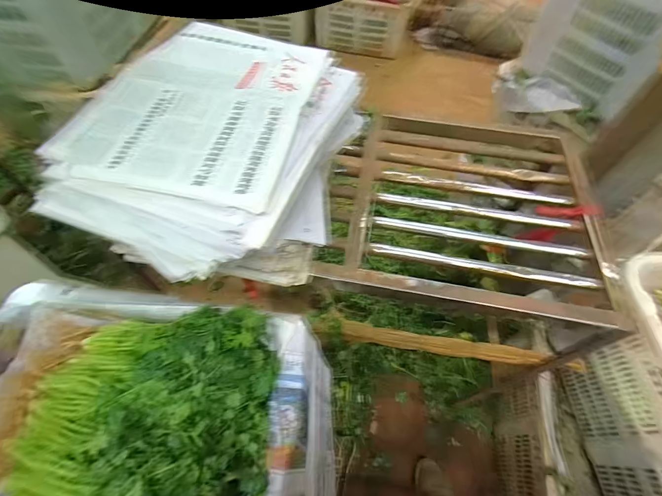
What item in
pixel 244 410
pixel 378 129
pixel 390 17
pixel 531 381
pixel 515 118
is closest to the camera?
pixel 244 410

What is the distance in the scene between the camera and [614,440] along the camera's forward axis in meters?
0.697

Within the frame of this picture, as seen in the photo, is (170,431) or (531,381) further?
(531,381)

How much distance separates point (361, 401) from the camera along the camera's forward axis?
112.0 centimetres

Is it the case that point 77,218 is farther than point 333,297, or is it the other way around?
point 333,297

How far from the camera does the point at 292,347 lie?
44.0 cm

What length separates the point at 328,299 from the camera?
3.879ft

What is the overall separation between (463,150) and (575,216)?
248 millimetres

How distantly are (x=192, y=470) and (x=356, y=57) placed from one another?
286.1 centimetres

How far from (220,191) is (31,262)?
620 mm

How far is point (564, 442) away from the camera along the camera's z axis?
84.0cm

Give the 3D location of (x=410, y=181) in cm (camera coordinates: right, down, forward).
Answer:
(15.6, -13.2, 63.9)

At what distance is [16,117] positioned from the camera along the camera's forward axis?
87.9 cm

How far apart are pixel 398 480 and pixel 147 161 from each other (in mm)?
1136

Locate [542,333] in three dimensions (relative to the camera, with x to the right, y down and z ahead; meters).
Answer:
(0.600, 0.242, 0.920)

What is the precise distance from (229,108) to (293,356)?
1.211ft

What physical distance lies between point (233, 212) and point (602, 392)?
2.883 ft

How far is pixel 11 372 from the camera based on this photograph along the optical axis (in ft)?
1.451

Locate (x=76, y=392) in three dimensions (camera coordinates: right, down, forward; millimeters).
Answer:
(-298, 169, 380)

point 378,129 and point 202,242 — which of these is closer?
point 202,242

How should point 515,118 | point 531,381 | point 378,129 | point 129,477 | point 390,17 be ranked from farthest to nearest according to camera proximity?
point 390,17, point 515,118, point 531,381, point 378,129, point 129,477

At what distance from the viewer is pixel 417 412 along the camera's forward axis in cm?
113.6

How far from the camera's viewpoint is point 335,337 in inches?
45.32
